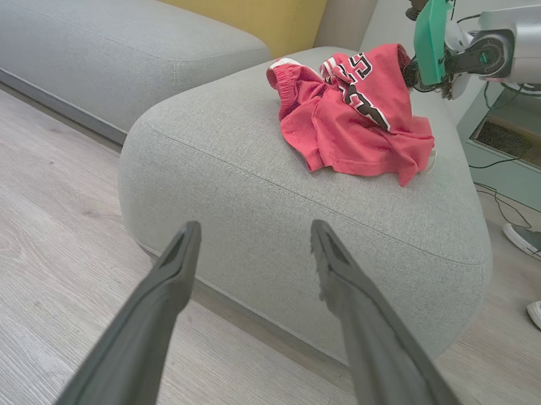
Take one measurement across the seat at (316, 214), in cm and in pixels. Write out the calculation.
Actual size ≈ 54.0 cm
Endpoints: (118, 178), (491, 247)
Size in the image = √((491 − 118)² + (247 − 178)²) = 379 px
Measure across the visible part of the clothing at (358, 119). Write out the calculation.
Actual size ≈ 16.5 cm
Endpoints: (280, 131), (412, 112)
Size in the image = √((412 − 280)² + (131 − 112)²) = 133 px
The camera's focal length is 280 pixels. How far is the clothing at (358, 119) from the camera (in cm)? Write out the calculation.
Depth = focal length × actual size / size in the image = 280 × 16.5 / 133 = 34.7 cm
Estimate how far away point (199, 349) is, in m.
0.489
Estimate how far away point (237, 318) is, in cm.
54.6
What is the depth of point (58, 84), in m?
0.820
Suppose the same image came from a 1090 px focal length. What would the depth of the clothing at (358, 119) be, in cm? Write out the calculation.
Depth = focal length × actual size / size in the image = 1090 × 16.5 / 133 = 135.2 cm
